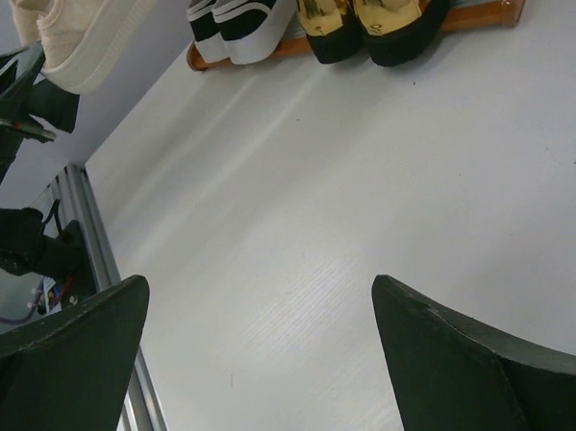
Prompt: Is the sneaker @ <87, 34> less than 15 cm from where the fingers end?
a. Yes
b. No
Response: b

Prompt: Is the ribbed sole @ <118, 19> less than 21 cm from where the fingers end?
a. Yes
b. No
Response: b

